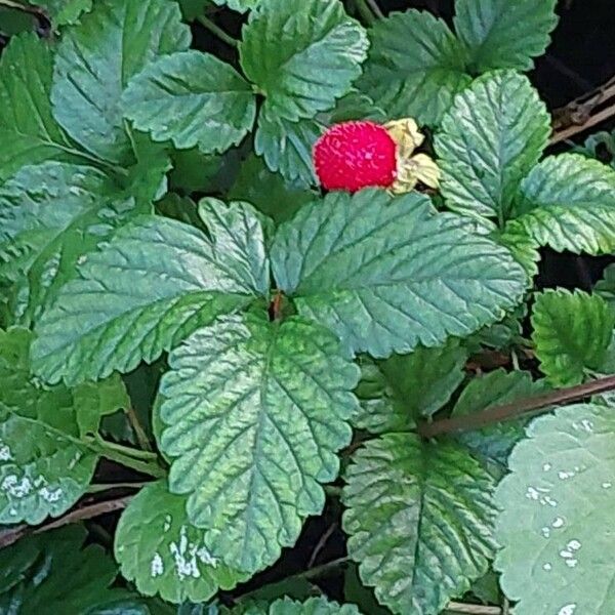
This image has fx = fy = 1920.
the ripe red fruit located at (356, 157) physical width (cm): 1.3
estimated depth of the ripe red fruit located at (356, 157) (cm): 29.4
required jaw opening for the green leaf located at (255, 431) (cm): 2.6
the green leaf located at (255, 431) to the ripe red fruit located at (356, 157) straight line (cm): 5.1
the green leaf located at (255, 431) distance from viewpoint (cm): 26.6
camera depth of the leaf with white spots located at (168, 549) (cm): 28.7
